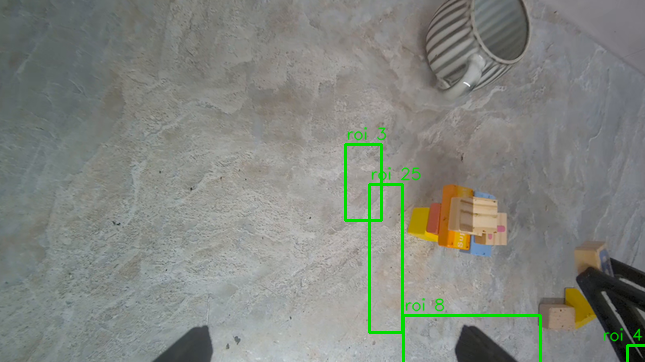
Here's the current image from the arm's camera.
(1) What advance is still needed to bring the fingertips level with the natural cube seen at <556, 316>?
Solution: 19.9 cm
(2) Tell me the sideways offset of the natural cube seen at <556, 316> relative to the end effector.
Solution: 31.9 cm right
